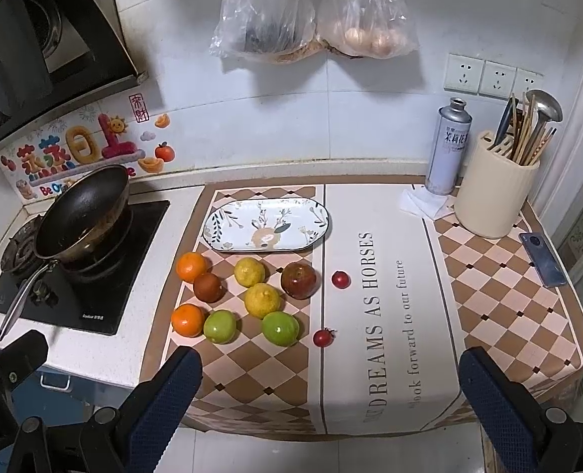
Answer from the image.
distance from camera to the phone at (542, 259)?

0.525 m

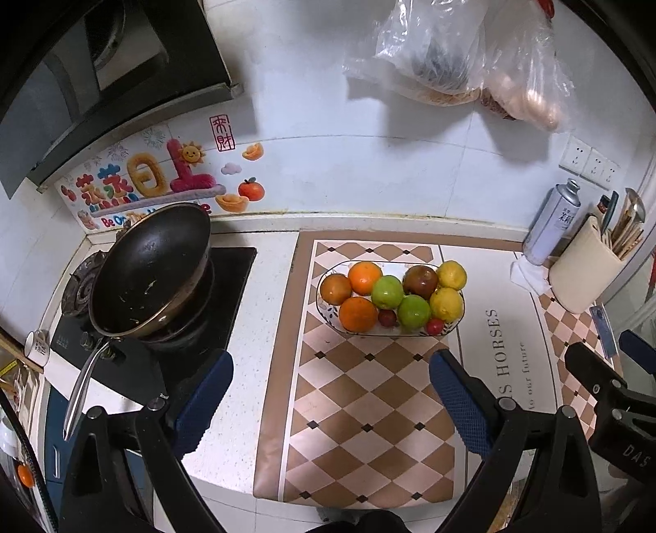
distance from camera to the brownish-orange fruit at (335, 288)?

0.418 m

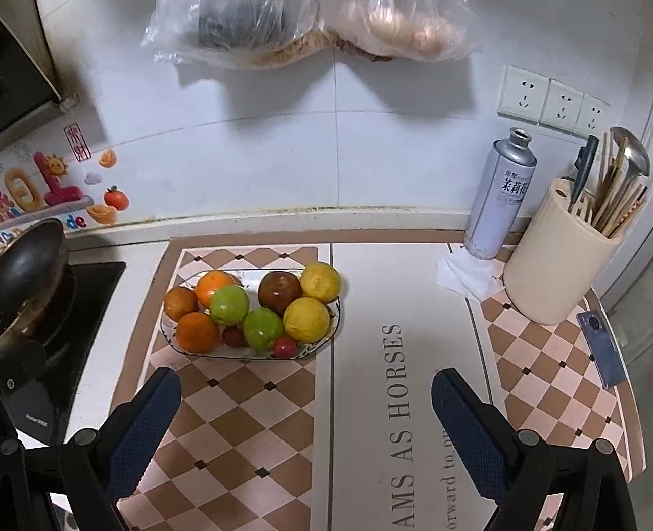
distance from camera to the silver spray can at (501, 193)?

0.435 m

